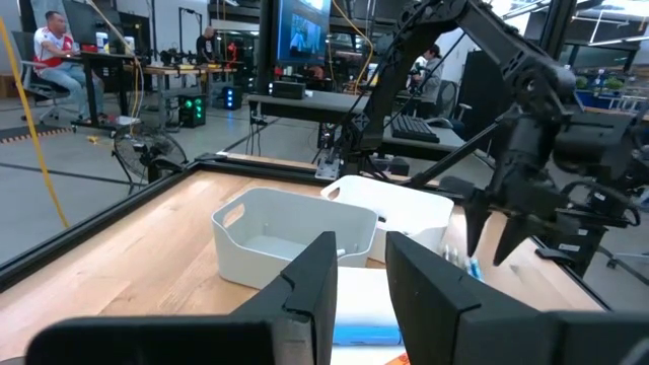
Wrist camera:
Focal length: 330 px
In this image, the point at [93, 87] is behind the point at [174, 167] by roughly 278 cm.
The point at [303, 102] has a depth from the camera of 113 cm.
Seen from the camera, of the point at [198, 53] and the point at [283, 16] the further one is the point at [198, 53].
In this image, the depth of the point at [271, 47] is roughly 108 cm.
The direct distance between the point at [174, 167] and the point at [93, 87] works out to 368 cm.
